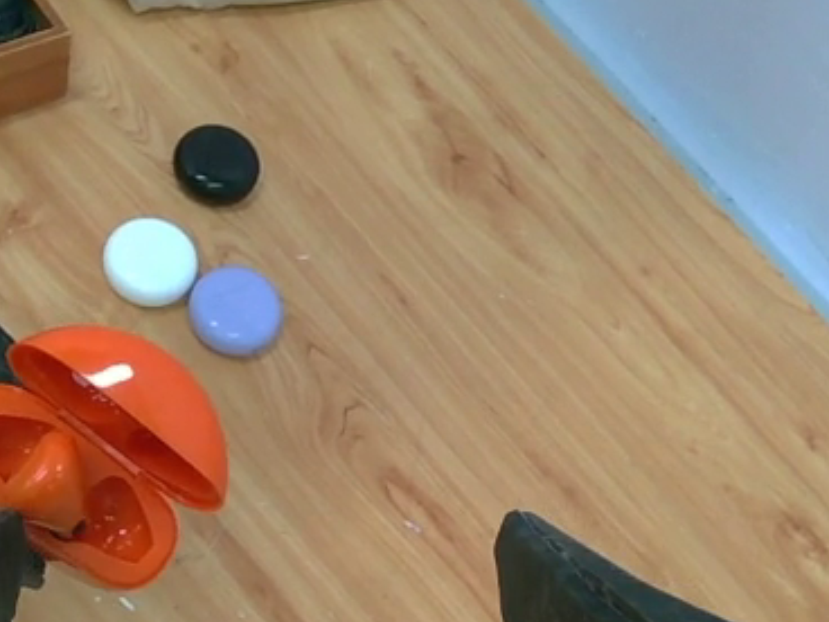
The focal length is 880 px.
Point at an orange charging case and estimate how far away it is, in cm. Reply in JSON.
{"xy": [109, 431], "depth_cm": 16.1}
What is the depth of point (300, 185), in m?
0.523
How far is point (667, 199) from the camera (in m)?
0.605
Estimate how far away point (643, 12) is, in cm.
61.8
